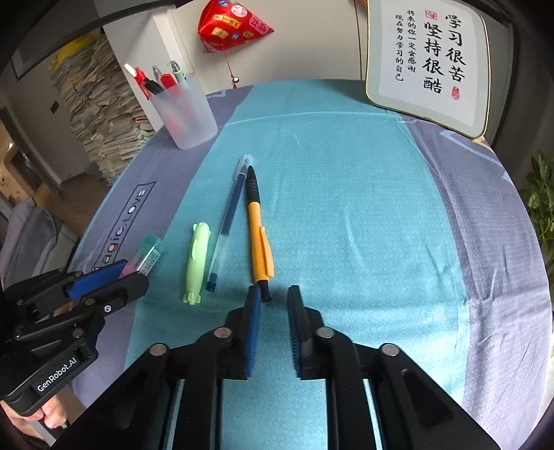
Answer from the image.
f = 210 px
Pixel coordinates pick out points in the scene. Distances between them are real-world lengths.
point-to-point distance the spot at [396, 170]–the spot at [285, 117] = 6.4 inches
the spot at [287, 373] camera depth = 4.2 inches
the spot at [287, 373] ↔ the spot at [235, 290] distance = 2.6 inches
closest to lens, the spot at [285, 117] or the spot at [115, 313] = the spot at [115, 313]
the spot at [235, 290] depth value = 5.6 inches
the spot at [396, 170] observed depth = 6.8 inches
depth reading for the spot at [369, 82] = 8.9 inches
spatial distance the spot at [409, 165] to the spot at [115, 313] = 12.3 inches
